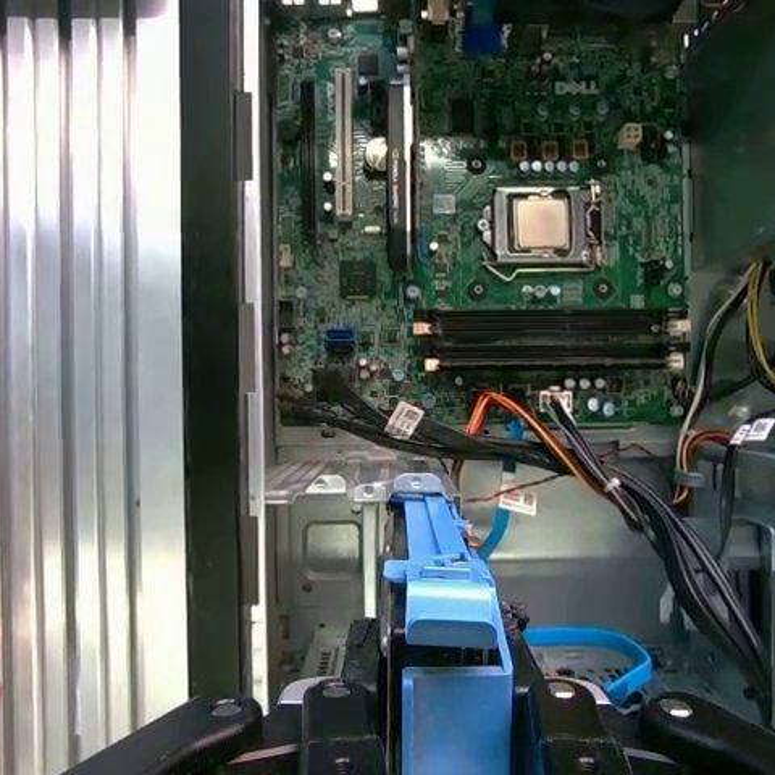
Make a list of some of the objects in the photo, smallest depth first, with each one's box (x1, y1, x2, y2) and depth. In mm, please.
1. blue plastic drive bracket: [384, 496, 513, 775], 118 mm
2. blue plastic drive bracket: [525, 626, 652, 704], 232 mm
3. black cable bundle: [279, 373, 772, 709], 285 mm
4. green motherboard: [274, 19, 686, 426], 375 mm

